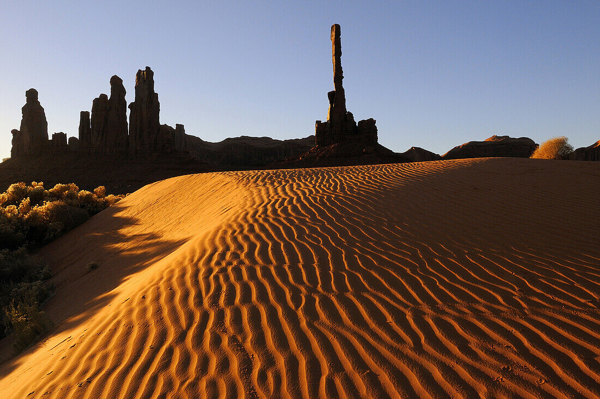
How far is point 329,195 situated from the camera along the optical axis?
8.26 metres

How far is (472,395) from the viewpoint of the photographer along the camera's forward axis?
2594 mm

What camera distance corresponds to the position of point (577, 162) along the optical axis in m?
11.7

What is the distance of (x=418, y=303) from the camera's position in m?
3.80

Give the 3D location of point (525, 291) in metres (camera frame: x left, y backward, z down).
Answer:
(-2.37, -3.96, 0.97)

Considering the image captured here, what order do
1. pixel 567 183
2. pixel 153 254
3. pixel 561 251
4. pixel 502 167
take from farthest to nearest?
pixel 502 167, pixel 567 183, pixel 153 254, pixel 561 251

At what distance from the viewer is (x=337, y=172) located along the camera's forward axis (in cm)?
1191

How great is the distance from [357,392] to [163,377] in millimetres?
1528

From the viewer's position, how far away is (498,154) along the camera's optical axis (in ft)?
136

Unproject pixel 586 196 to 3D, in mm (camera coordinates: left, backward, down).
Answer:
(-5833, -7645, -56)

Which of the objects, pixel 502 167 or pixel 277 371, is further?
pixel 502 167

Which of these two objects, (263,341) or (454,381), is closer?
(454,381)

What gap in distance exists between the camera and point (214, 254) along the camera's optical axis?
5.32 metres

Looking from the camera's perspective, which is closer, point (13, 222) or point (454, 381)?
point (454, 381)

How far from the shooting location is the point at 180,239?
7.29 metres

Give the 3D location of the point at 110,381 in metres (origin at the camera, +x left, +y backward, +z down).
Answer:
(1.54, -3.05, 1.48)

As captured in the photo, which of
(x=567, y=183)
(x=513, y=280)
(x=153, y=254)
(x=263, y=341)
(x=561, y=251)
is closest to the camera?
(x=263, y=341)

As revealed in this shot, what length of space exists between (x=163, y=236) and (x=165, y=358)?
5514 mm

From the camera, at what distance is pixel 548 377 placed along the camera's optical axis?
2713mm

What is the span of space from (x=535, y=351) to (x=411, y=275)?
156 centimetres

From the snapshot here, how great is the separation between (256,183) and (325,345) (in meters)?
8.01

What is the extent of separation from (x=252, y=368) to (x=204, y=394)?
407mm

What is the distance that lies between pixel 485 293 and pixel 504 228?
7.68 feet
